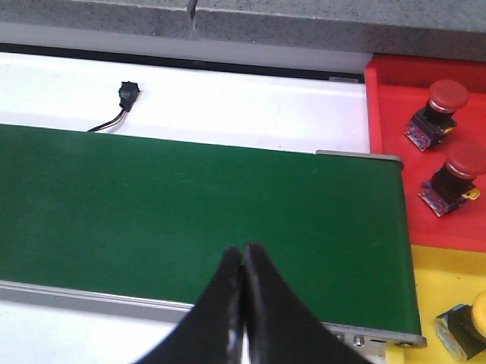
Prompt: Gripper vs the red-capped button seen at 449,95 in the camera picture: move up or move down to point straight at it?
Response: up

Prompt: Per the end effector's camera, does it need to go up or down to point at the yellow button seen at 478,314?
Response: down

Prompt: How far from the tips of my gripper is the small black connector seen at 129,91? I need it in cm. A rough figure will do.
Response: 40 centimetres

